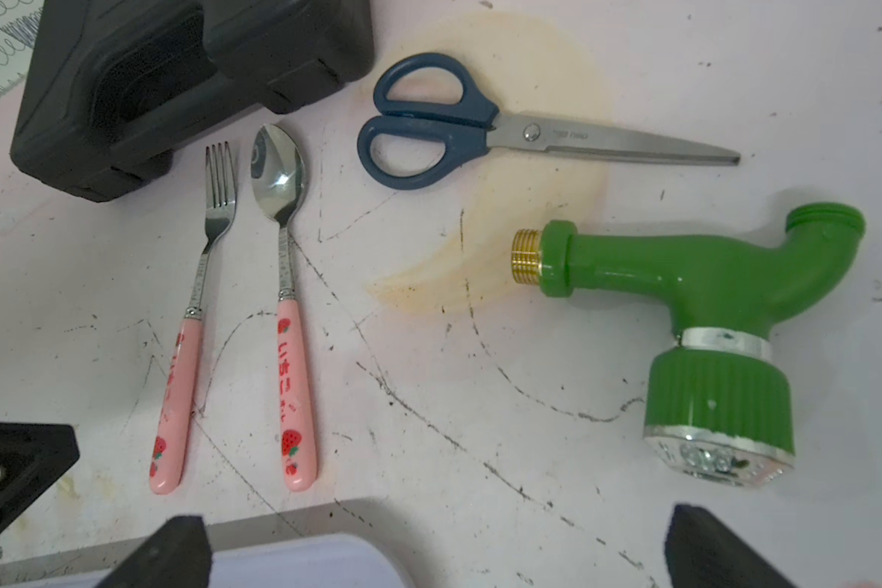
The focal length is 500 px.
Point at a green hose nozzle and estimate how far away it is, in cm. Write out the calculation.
Location: (730, 285)
Edges: (687, 236), (703, 477)
Apparent size = sqrt((703 - 687)**2 + (477 - 236)**2) = 242 px
Actual size ~ 7.0 cm
Depth = focal length * actual size / apparent size = 500 * 7.0 / 242 = 14.5 cm
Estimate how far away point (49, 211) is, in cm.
39.2
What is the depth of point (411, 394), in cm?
21.5
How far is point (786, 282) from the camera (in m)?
0.152
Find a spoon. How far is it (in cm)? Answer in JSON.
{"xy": [276, 163], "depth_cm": 27.2}
